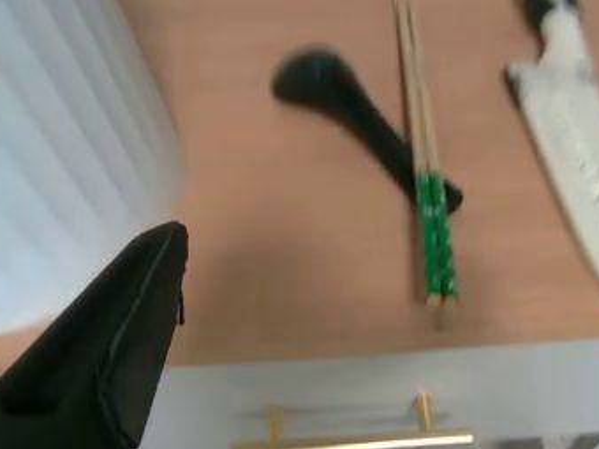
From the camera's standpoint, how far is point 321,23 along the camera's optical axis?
1.332ft

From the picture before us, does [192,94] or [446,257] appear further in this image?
[192,94]

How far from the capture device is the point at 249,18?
1.360 feet

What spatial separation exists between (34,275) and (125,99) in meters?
0.09

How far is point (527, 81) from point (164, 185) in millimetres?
212

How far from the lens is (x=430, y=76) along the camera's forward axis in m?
0.36

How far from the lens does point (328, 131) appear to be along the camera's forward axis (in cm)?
33.1

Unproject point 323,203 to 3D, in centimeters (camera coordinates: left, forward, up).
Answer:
(-1.3, 30.0, 1.1)

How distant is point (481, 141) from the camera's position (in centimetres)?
31.6

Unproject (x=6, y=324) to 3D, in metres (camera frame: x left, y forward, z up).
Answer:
(0.130, 0.270, -0.045)

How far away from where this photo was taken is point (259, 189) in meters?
0.31

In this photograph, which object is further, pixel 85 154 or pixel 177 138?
pixel 177 138

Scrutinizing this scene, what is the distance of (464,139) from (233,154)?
0.13 m

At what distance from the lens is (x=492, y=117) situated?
1.073ft

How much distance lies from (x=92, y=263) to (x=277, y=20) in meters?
0.23

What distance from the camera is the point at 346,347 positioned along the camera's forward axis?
25.9cm

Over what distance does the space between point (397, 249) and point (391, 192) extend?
1.37 inches

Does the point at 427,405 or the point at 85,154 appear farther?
the point at 427,405

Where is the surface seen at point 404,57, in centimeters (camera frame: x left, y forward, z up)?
(-6.7, 36.3, 10.6)

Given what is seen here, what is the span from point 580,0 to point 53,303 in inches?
15.23

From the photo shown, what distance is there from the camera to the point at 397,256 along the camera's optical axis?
0.28 meters
